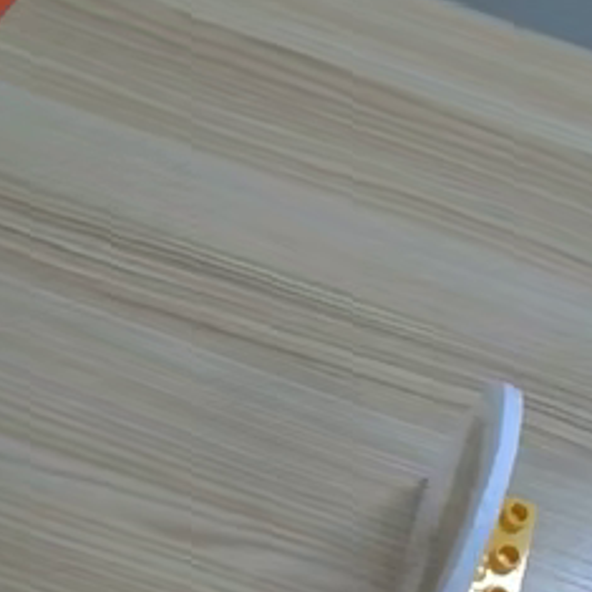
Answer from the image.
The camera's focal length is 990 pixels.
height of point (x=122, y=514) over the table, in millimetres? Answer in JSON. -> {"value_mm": 0}
